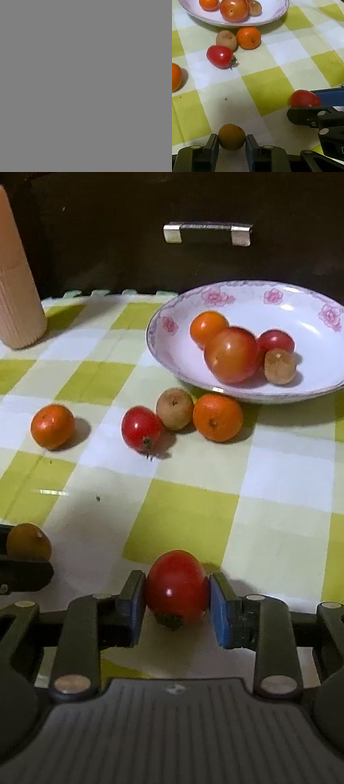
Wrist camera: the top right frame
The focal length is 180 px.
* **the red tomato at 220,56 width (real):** 36 mm
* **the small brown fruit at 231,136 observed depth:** 147 mm
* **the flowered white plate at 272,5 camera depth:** 288 mm
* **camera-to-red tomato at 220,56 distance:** 215 mm
